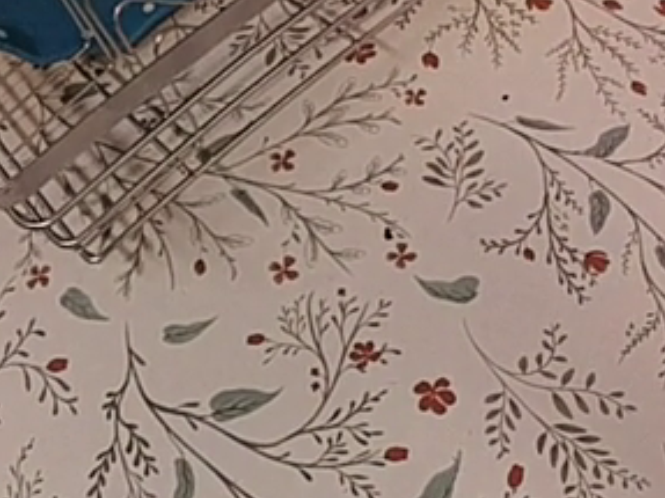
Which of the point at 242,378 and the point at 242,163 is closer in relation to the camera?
the point at 242,378

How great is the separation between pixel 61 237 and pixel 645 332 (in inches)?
11.40

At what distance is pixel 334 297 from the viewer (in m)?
0.354

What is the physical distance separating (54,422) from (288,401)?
11.3cm

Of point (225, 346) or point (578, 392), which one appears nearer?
point (578, 392)

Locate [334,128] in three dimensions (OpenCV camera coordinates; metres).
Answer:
(0.001, -0.061, 0.402)

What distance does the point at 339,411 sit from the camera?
0.327m

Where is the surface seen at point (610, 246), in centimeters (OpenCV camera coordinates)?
(12.4, -0.1, 34.0)

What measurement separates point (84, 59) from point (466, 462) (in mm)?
332

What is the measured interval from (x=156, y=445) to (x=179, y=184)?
13.7 cm

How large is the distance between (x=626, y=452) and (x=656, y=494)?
21 millimetres

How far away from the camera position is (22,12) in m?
0.407

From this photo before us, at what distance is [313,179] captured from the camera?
1.272ft

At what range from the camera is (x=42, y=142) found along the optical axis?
1.445 feet

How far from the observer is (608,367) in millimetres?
313

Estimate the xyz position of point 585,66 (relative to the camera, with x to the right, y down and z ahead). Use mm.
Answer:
(132, -95, 391)

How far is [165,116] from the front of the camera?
41.8cm

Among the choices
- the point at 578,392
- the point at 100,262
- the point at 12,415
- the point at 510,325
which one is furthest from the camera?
the point at 100,262

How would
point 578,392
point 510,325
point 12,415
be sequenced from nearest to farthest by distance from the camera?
point 578,392 < point 510,325 < point 12,415

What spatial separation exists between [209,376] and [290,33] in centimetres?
20.6

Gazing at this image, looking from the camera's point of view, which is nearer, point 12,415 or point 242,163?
point 12,415

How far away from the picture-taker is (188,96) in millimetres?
433

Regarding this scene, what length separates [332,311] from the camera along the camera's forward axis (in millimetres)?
351
